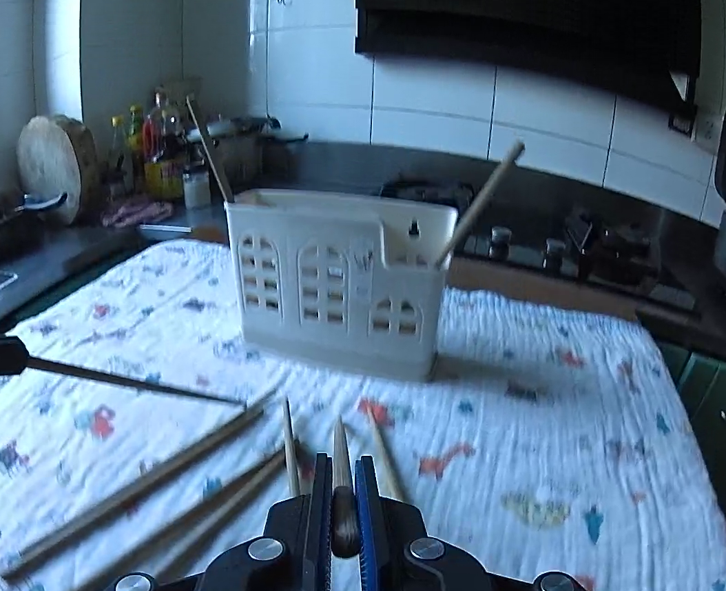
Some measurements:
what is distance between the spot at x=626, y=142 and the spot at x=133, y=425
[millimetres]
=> The distance is about 1219 mm.
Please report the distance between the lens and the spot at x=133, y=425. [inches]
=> 11.5 in.
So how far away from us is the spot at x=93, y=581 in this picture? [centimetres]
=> Somewhere near 16.8 cm.
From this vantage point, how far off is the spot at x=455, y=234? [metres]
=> Its depth is about 0.298 m.
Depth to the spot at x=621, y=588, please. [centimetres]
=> Its depth is about 18.1 cm.
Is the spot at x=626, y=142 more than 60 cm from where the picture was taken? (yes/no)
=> Yes.
